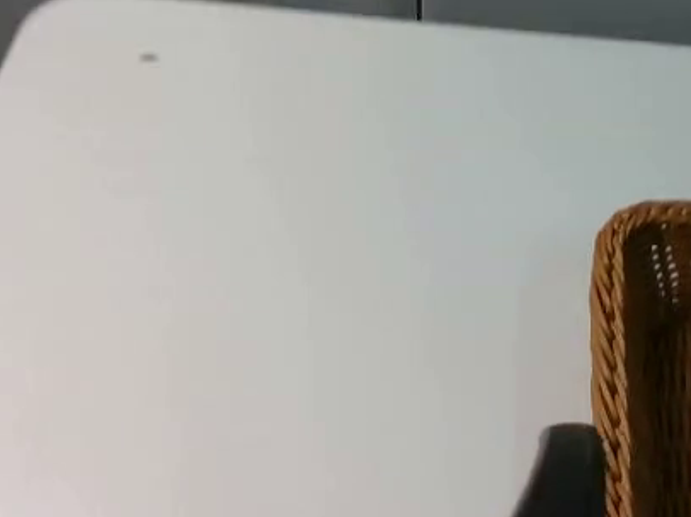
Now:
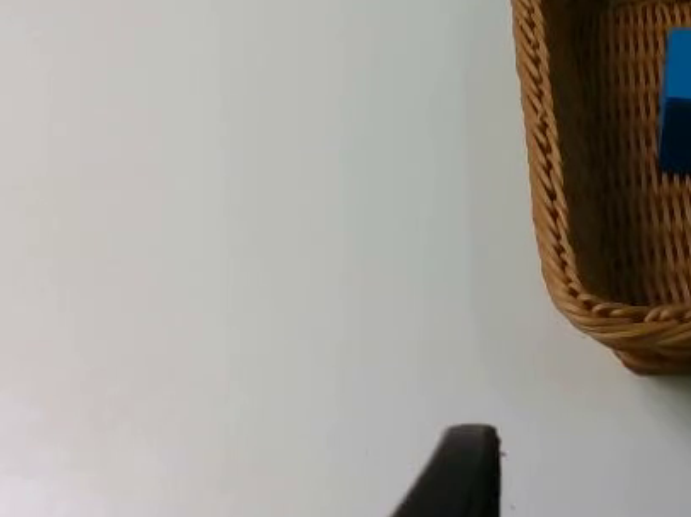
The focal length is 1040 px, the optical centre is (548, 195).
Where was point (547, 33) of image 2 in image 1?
[628, 400]
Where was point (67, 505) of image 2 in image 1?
out of view
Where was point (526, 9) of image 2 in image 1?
[608, 364]
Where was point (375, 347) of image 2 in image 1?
out of view
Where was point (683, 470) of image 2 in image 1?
out of view
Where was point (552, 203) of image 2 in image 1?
out of view
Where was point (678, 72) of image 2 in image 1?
out of view
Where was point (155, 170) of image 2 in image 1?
[157, 472]
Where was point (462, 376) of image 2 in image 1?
out of view
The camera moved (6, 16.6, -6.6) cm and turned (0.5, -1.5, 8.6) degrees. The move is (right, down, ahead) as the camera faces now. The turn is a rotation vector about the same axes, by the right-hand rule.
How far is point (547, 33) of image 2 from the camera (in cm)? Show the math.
In image 1: (628, 400)
Lens distortion: small
Corrected for the turn = (628, 400) rotated by (-0.5, 1.5, -8.6) degrees = (686, 394)
Shift in y = 394 - 33 = 361 px
Pixels from centre = 394 - 195 = 199 px
Depth = (focal length * move down - pixels from centre * move ahead) / shift = (1040 * 16.6 - 199 * (-6.6)) / 361 = (17264 - (-1313.4)) / 361 = 18577.4 / 361 = 51.5 cm
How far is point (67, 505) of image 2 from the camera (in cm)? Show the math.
In image 1: out of view, so can't triangulate
Estimated depth: about 42.4 cm
